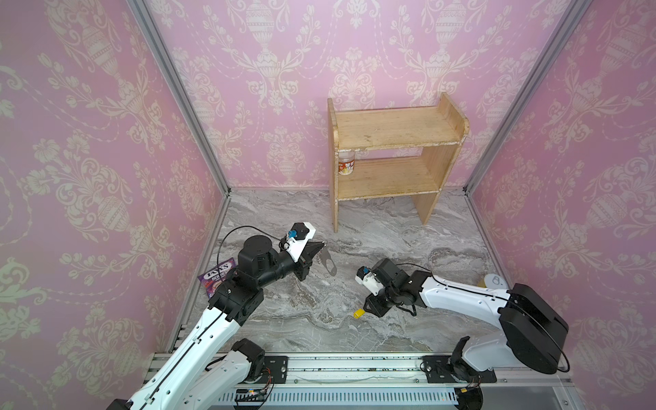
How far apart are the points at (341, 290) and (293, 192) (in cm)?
54.8
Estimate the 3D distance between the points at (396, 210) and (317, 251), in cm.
59.2
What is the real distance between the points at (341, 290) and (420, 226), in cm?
44.9
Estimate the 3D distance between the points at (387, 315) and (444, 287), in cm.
34.4
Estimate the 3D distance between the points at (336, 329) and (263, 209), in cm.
61.4
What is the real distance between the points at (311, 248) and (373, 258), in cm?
42.8
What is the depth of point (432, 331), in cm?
81.7
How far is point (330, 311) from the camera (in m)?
0.86
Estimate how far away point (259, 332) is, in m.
0.82
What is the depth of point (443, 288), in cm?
56.2
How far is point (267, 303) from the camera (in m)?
0.88
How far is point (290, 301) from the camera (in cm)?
88.4
